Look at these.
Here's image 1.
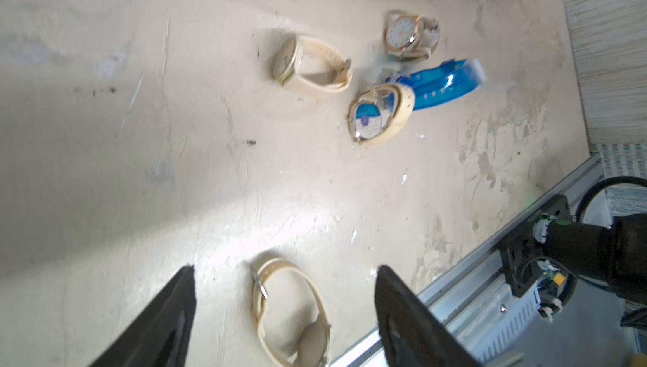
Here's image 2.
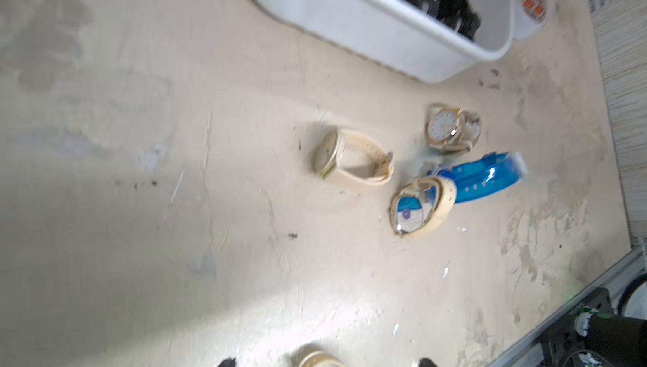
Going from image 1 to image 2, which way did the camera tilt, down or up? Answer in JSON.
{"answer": "up"}
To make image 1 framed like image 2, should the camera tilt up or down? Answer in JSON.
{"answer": "up"}
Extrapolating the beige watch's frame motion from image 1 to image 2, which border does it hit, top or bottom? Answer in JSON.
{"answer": "bottom"}
